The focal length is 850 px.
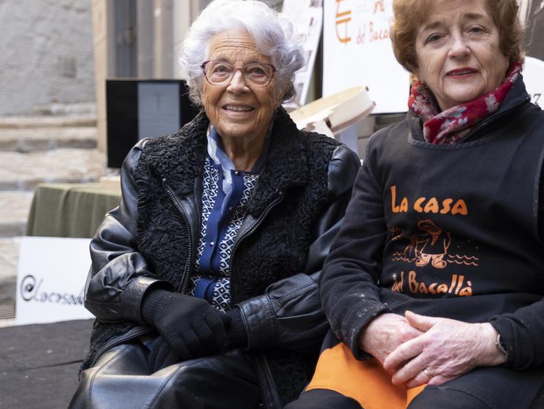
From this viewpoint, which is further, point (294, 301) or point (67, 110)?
point (67, 110)

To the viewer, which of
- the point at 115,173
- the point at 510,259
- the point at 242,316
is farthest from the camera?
the point at 115,173

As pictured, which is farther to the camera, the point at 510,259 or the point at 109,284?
the point at 109,284

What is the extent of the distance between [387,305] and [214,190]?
0.64 meters

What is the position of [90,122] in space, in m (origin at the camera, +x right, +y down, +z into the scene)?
(-2.95, -1.33, 14.03)

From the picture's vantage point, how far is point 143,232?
2.23m

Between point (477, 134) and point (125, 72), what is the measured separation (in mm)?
10425

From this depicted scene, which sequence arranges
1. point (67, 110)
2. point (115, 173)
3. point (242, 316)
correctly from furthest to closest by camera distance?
point (67, 110) → point (115, 173) → point (242, 316)

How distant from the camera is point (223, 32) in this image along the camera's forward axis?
89.1 inches

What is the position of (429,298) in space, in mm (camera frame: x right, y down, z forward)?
(329, 197, 1763)

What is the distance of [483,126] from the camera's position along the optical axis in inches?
69.8

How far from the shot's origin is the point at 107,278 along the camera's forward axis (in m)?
2.16

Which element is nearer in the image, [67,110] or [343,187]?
[343,187]

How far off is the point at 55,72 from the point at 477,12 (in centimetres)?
1638

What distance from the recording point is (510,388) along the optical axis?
5.12ft

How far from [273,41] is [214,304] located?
0.71 m

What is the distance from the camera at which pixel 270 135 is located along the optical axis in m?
2.33

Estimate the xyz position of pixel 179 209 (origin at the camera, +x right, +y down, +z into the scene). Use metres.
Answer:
(-0.23, 0.01, 2.19)

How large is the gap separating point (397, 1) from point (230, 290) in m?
0.81

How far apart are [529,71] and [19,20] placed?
50.0ft

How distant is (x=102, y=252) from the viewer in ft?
7.30

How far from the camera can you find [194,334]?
197 centimetres

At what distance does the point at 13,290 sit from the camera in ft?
23.6
